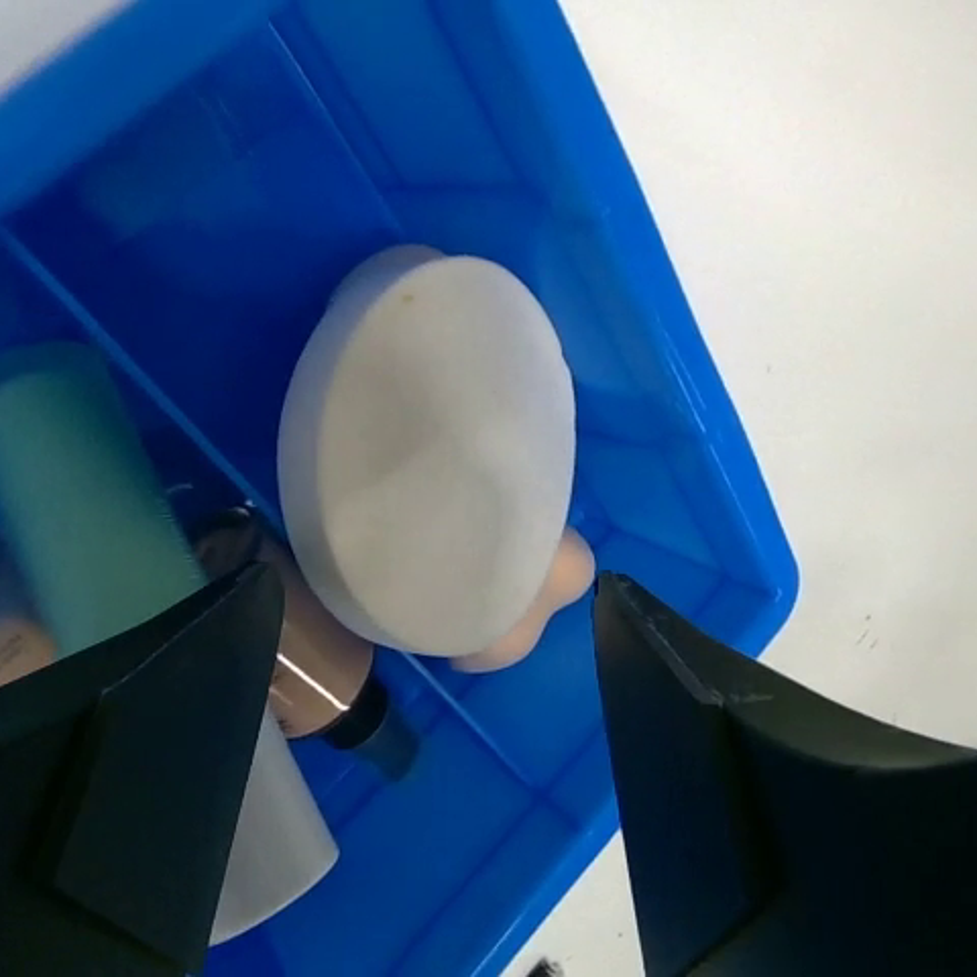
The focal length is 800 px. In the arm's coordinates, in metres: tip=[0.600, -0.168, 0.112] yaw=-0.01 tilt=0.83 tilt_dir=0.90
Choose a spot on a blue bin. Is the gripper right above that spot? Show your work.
Blue bin: pixel (167, 198)
Where the gripper would land: (388, 560)
Error right in the image ≈ -0.022 m
Error up in the image ≈ 0.074 m
Image right, in the arm's axes = (cos(yaw), sin(yaw)) = (cos(-0.01), sin(-0.01)) = (1.000, -0.010)
Image up, in the arm's axes = (-sin(yaw), cos(yaw)) = (0.010, 1.000)
Move = error right × image right + error up × image up = -0.022 × (1.000, -0.010) + 0.074 × (0.010, 1.000) = (-0.021, 0.074) m
Goal = tip + move = (0.600, -0.168) + (-0.021, 0.074) = (0.579, -0.094) m
Distance to move = √((-0.021)² + 0.074²) = 0.077 m
Lined up (within 0.02 m)? 0.077 ≥ 0.02, so no
